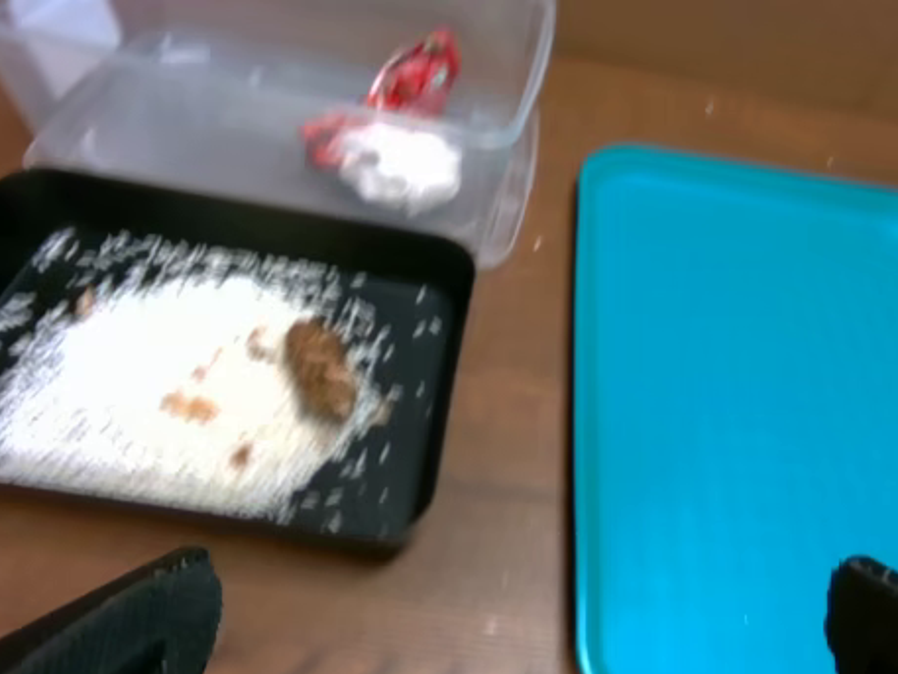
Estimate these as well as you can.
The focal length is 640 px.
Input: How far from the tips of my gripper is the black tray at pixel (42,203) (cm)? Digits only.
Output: 41
